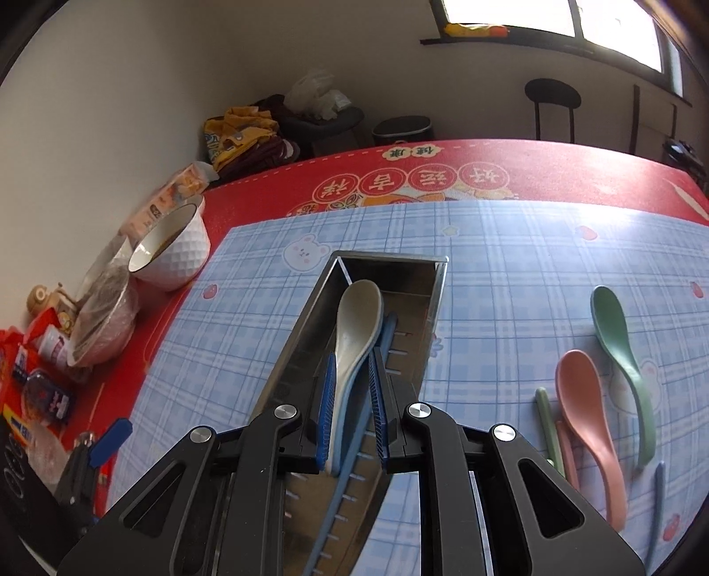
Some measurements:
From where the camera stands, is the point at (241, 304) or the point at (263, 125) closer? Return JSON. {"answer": "point at (241, 304)"}
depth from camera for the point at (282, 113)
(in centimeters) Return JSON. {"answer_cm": 79.5}
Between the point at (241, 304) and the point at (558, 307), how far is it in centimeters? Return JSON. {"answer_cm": 31.2}
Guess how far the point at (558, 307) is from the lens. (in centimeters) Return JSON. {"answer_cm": 17.7}
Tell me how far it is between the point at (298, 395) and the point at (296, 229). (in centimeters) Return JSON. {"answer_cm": 29.2}
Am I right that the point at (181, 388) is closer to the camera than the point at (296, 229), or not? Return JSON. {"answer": true}
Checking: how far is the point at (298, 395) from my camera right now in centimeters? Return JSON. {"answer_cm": 9.0}
